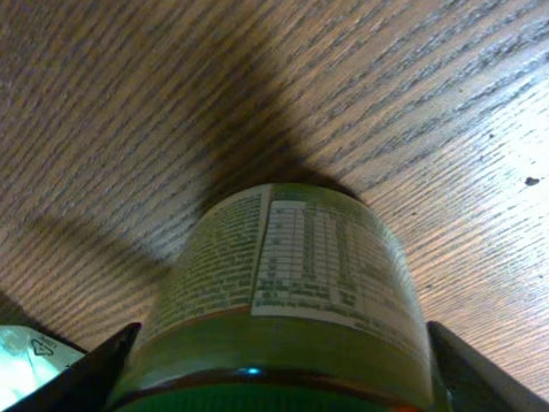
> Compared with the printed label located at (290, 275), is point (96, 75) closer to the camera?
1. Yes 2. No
2
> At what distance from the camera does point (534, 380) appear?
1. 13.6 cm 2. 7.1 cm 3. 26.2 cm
1
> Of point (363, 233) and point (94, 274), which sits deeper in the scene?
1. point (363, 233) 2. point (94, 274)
2
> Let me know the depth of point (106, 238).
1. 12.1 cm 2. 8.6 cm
1
